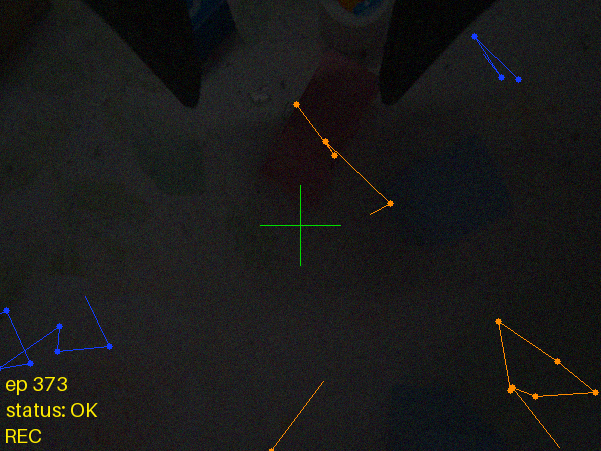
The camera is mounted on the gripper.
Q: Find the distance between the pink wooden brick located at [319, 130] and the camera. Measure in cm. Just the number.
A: 11.3
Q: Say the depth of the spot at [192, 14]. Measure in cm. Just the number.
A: 11.9
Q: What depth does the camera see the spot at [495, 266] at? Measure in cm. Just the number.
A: 12.1
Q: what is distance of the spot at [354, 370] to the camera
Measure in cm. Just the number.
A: 11.9
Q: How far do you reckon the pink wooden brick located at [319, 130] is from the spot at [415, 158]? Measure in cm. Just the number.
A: 4.9
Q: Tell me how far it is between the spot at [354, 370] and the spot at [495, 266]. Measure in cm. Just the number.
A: 7.9
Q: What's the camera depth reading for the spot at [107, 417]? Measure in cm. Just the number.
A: 12.0
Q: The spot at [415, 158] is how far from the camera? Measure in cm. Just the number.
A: 12.6
